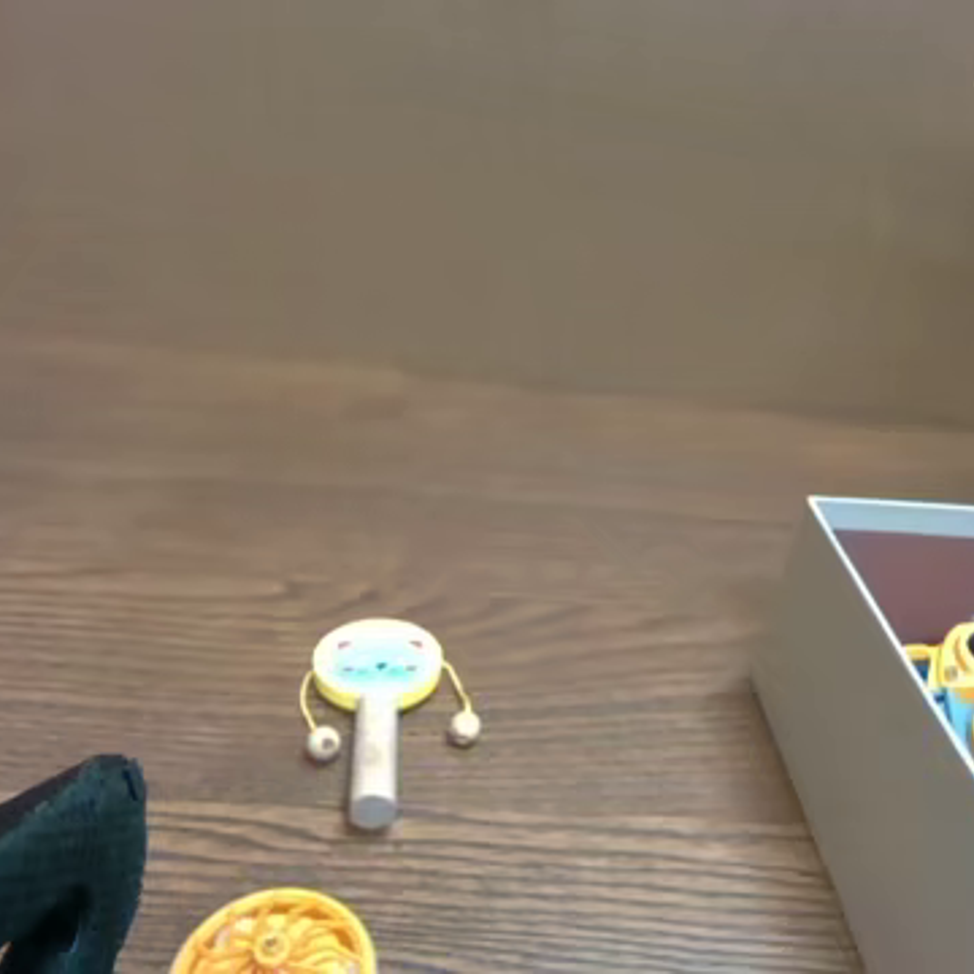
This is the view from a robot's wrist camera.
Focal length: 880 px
fingertip-to-round yellow lattice toy near <285, 932> distance:
173 mm
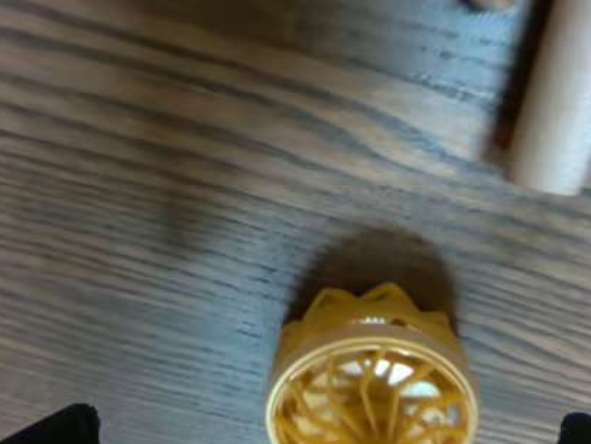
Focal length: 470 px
fingertip-to-round yellow lattice toy distance:
14 mm
